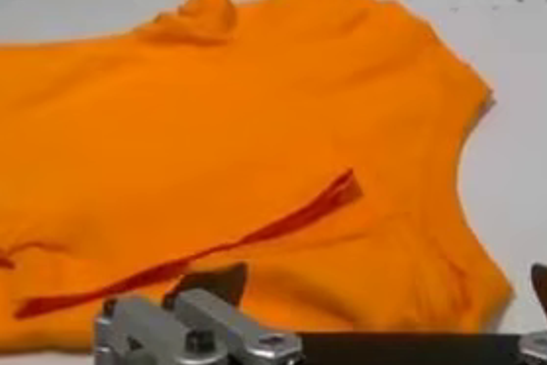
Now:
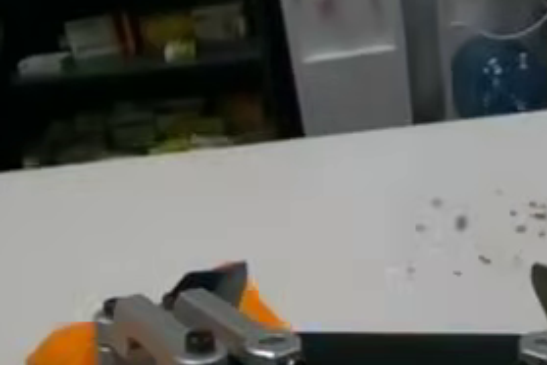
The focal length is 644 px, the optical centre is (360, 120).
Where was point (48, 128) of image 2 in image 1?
hidden
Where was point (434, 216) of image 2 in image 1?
out of view
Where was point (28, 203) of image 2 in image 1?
out of view
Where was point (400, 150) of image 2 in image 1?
out of view
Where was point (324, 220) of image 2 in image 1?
out of view
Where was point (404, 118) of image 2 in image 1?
hidden
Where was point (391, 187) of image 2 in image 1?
out of view
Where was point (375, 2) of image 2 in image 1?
out of view
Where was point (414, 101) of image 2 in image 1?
out of view
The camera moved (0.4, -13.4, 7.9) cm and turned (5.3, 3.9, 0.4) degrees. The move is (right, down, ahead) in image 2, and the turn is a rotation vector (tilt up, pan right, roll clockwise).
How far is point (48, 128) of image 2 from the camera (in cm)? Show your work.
In image 1: hidden, so can't triangulate
Depth ≈ 195.3 cm
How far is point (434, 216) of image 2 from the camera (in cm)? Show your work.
In image 1: out of view, so can't triangulate
Depth ≈ 46.2 cm
